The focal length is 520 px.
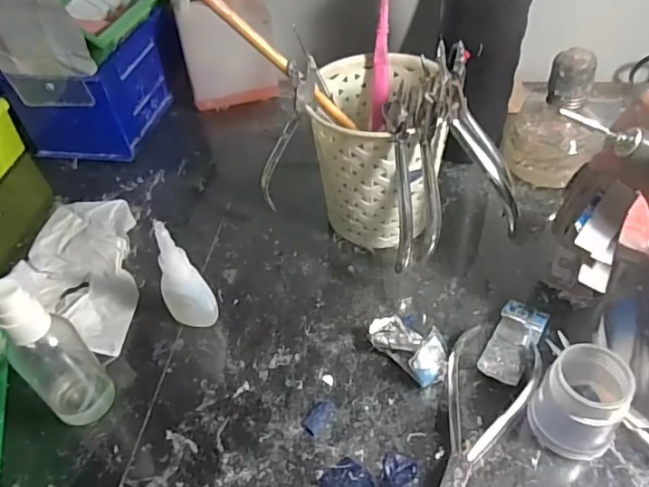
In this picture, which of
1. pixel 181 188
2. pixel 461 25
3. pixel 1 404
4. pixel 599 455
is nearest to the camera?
pixel 599 455

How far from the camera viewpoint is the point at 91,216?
1.411ft

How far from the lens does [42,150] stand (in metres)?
0.502

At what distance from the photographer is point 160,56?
1.753 feet

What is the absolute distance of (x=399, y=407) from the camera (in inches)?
12.12

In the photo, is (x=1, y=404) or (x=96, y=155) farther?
(x=96, y=155)

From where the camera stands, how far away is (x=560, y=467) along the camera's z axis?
280 mm

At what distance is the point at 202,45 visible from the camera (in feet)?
1.677

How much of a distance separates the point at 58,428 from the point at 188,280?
0.115 m

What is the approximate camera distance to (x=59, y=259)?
1.318 feet

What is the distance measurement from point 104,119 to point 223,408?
11.39 inches

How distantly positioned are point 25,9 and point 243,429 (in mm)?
349

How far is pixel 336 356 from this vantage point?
1.104 feet

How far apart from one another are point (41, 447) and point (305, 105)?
0.260 m

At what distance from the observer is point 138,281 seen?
0.392m

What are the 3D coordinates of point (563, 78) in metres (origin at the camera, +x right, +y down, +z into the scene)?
(0.179, -0.124, 0.391)

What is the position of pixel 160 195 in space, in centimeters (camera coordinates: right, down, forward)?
(-14.4, -4.2, 45.8)

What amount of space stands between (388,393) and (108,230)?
0.842ft

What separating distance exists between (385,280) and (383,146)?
10.2cm

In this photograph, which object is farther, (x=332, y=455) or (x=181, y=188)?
(x=181, y=188)

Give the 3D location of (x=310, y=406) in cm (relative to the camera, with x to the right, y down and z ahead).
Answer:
(-0.8, 9.8, 31.2)

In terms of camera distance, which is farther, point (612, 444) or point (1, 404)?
point (1, 404)

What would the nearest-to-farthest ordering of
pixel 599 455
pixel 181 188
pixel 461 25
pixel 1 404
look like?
pixel 599 455 → pixel 1 404 → pixel 461 25 → pixel 181 188
